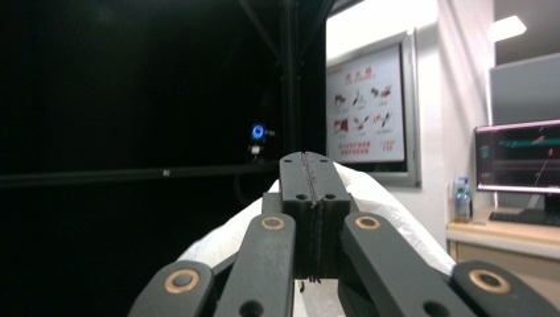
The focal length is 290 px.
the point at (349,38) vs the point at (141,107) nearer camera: The point at (141,107).
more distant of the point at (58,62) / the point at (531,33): The point at (531,33).
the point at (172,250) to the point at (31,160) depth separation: 0.3 metres.
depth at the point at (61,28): 1.0 metres.
